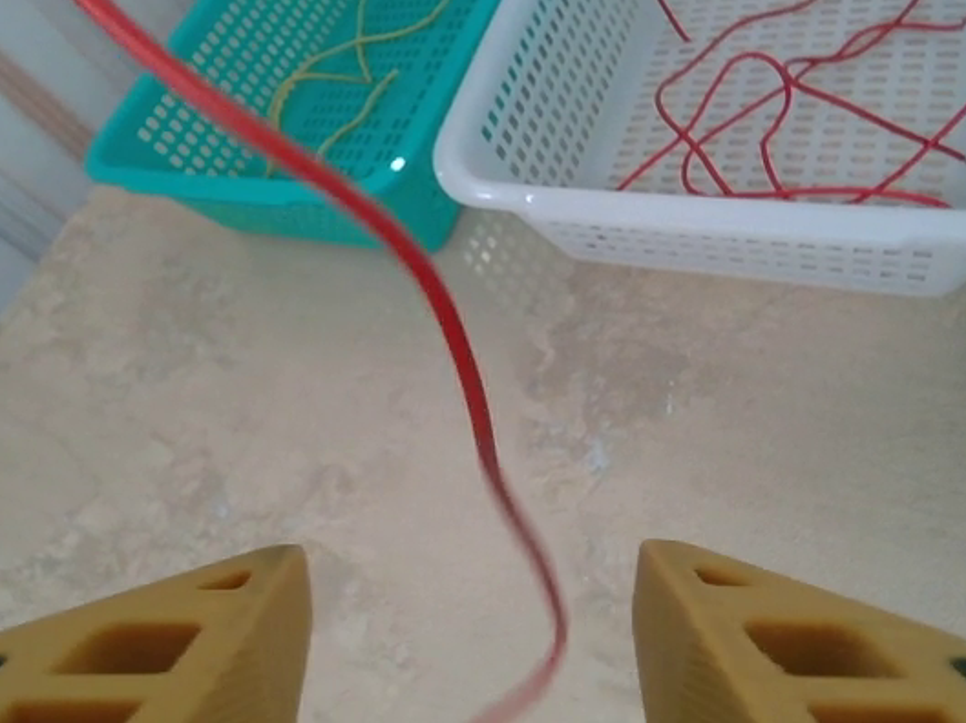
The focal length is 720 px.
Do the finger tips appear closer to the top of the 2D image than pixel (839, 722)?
yes
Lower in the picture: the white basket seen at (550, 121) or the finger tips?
the finger tips
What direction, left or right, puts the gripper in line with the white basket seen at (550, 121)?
right
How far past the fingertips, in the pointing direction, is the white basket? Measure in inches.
approx. 13.5 inches
